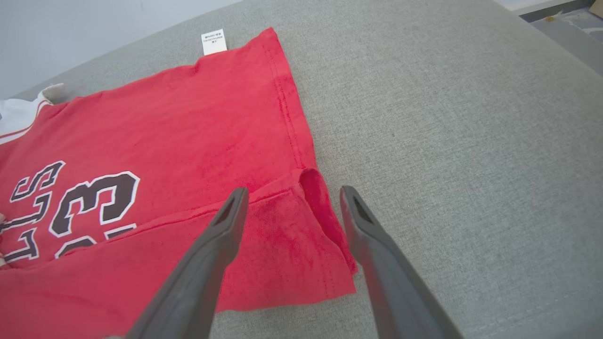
Between the surface at (496,170) and the surface at (515,49), the nearer to the camera turns out to be the surface at (496,170).
Along the camera's viewing axis, the surface at (306,152) is 18 centimeters out.
In camera coordinates, the surface at (97,229) has a depth of 17 centimeters.
Straight-line distance, the surface at (256,36) to the surface at (306,152): 16 centimeters.
The surface at (256,36) appears at a camera distance of 25 centimeters.
From the viewpoint of this photo, the surface at (462,313) is 13 centimeters away.
Between the surface at (97,229) and the surface at (496,170), the distance is 30 centimeters.
